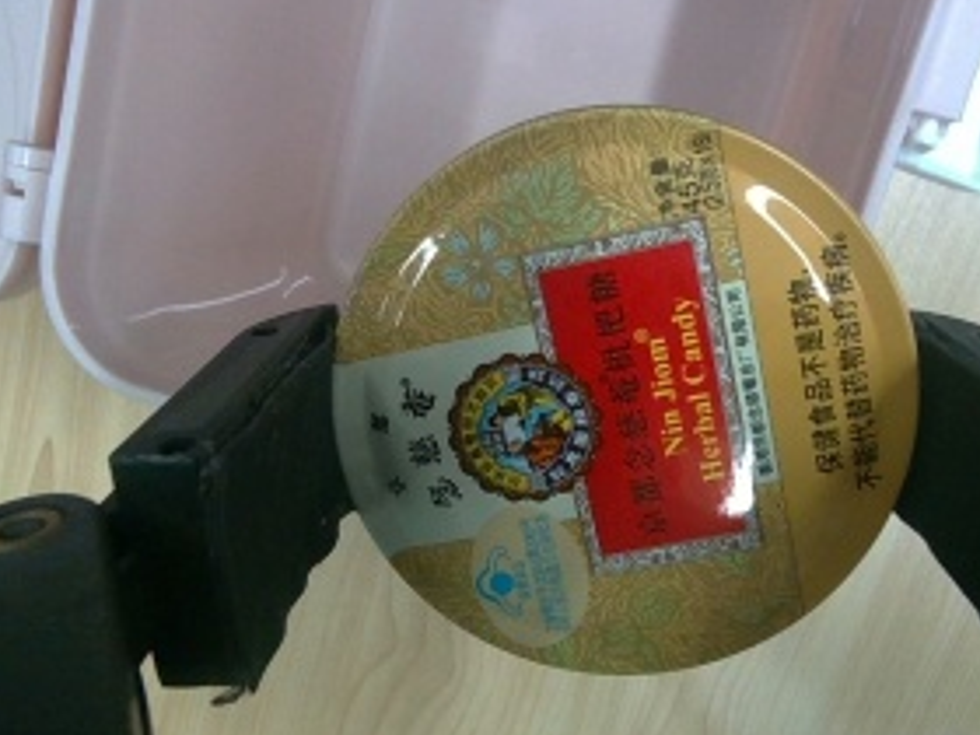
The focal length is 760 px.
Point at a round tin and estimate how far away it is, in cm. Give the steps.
Position in the image: (624, 376)
Endpoints: (337, 390), (915, 390)
Span in pixels = 915 - 337 = 578 px
True span ≈ 6.8 cm
Distance = focal length · true span / span in pixels = 760 · 6.8 / 578 = 8.9 cm
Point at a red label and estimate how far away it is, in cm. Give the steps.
Position in the image: (624, 302)
Endpoints: (615, 258), (678, 541)
Span in pixels = √((678 - 615)² + (541 - 258)²) = 290 px
True span ≈ 3.5 cm
Distance = focal length · true span / span in pixels = 760 · 3.5 / 290 = 9.2 cm
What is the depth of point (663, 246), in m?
0.09
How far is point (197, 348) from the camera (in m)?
0.18
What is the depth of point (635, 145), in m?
0.08
